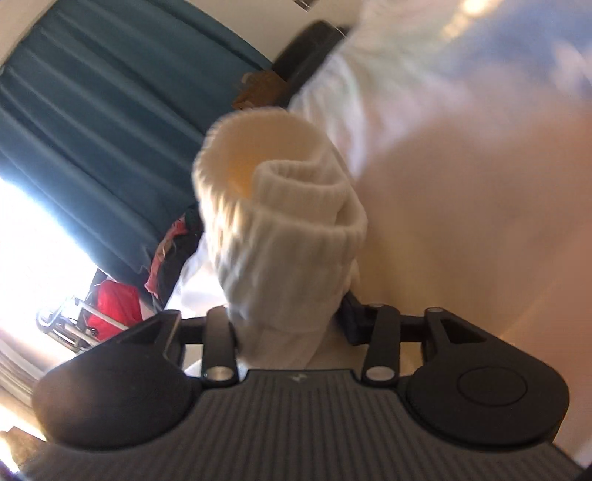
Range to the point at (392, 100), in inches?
9.7 in
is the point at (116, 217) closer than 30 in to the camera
Nope
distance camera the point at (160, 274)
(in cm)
97.8 cm
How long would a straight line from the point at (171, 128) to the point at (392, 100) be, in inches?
56.3 in
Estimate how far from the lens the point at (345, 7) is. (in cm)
84.1 cm
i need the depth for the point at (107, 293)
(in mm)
1033 mm
